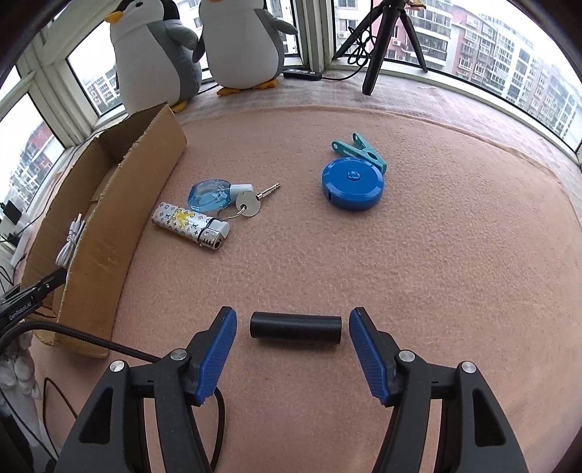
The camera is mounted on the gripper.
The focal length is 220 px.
Question: Who's closer to the camera, the spot at pixel x=232, y=429 or the spot at pixel x=162, y=189? Reply in plain English.
Answer: That's the spot at pixel x=232, y=429.

Question: From the camera, how far is the spot at pixel x=353, y=269? (in millimetres) A rough figure will do. Reply in plain English.
Answer: 147 mm or so.

Question: From where this photo was taken, how far away is the spot at pixel x=429, y=323? (in millimetres) A rough figure will do. Reply in plain English.
Answer: The camera is 123 mm from the spot at pixel x=429, y=323.

